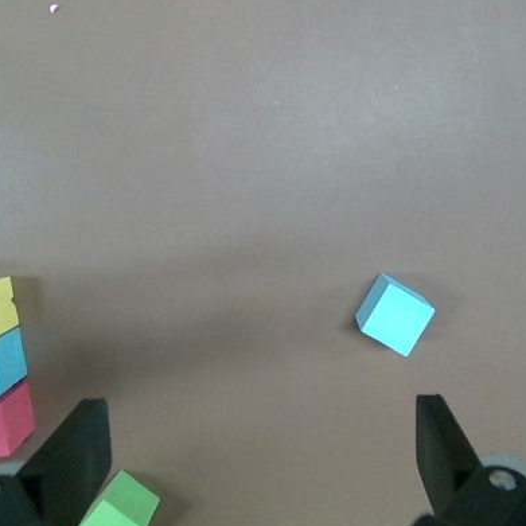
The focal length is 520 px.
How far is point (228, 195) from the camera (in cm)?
60.1
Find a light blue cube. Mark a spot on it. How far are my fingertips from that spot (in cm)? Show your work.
Where the fingertips would meet: pixel (264, 402), depth ≈ 16.4 cm
Light blue cube: pixel (393, 315), depth ≈ 55.5 cm
Ahead = object depth − fingertip depth = 55.5 − 16.4 = 39.1 cm
Right of the fingertips ≈ 11.1 cm
Down from the fingertips ≈ 4.9 cm
Distance = √(ahead² + right² + down²) = √(39.1² + 11.1² + 4.9²) = 40.9 cm
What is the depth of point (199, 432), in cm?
62.6
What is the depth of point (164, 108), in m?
0.592
